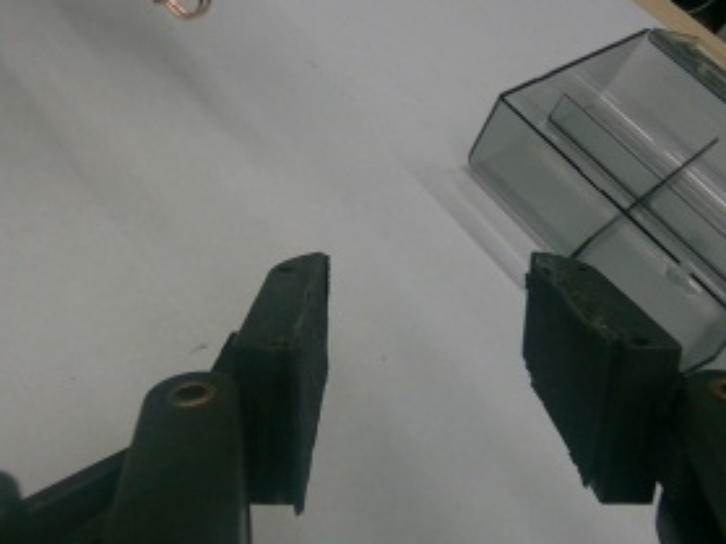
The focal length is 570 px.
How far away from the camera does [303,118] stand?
0.240m

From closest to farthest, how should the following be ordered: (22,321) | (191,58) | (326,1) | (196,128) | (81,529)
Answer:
(81,529) → (22,321) → (196,128) → (191,58) → (326,1)

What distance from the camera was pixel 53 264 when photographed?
178 millimetres

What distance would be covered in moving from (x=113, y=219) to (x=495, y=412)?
144 millimetres

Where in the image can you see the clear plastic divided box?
(724, 227)

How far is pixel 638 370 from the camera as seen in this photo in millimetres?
72

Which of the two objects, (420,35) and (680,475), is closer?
(680,475)

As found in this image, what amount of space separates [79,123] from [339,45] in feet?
0.414

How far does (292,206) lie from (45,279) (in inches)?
3.36

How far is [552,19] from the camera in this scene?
0.344 m

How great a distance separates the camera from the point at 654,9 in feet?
1.363

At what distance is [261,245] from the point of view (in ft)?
0.659

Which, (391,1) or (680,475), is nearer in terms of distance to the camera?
(680,475)

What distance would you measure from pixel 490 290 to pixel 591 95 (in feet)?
0.455

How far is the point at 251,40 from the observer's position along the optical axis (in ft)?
0.849

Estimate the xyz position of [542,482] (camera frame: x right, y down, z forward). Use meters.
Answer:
(0.058, 0.068, 0.181)

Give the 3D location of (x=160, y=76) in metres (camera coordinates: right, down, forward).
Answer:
(-0.083, -0.080, 0.232)

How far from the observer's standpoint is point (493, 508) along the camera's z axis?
0.172 metres
